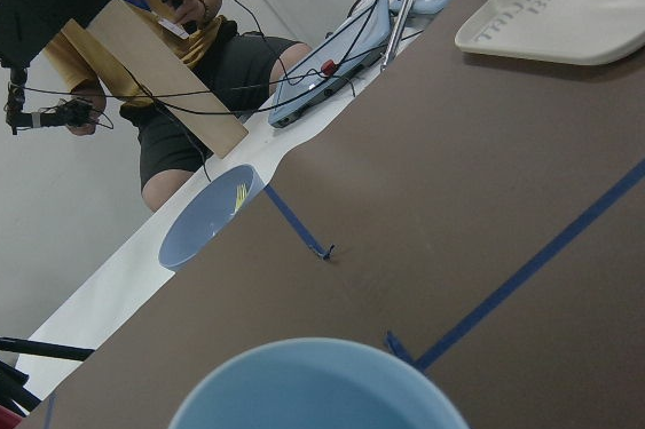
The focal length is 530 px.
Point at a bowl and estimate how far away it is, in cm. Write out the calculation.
Position in the image: (213, 207)
Edge pixels: (159, 262), (253, 168)
Span in pixels = √((253 − 159)² + (262 − 168)²) = 133 px
Actual span ≈ 19.5 cm
Depth = focal length × actual span / span in pixels = 530 × 19.5 / 133 = 77.7 cm
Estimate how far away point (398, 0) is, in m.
1.011
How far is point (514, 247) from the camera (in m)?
0.329
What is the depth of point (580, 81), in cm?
38.5
